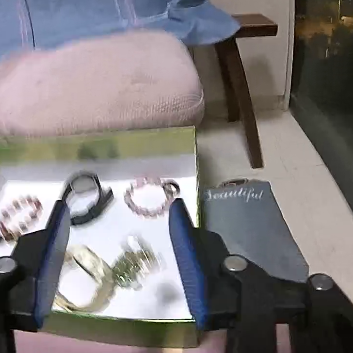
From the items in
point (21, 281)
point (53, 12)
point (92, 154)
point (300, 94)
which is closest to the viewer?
point (21, 281)

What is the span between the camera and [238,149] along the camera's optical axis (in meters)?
1.052

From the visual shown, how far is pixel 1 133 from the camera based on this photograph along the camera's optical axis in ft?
1.226

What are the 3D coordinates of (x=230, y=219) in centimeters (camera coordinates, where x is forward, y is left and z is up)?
(30.5, -5.7, -4.5)

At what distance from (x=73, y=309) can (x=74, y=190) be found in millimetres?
155

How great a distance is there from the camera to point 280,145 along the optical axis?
1.054m

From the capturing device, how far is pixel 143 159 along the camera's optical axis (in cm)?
33.7

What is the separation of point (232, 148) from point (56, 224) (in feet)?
3.273

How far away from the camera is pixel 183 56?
0.498m

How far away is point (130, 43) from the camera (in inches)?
21.22

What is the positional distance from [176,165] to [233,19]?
2.007 feet

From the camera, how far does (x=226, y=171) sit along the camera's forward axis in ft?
3.208

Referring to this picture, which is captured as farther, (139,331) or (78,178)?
(78,178)

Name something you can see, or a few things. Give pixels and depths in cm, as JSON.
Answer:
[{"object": "grey card", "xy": [252, 230], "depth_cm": 29.5}]

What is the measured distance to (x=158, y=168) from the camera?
343 millimetres

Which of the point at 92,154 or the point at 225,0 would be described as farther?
the point at 225,0

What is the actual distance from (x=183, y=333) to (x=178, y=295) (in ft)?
0.224

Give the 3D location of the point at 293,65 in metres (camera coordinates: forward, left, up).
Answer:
(1.062, -0.480, 0.415)
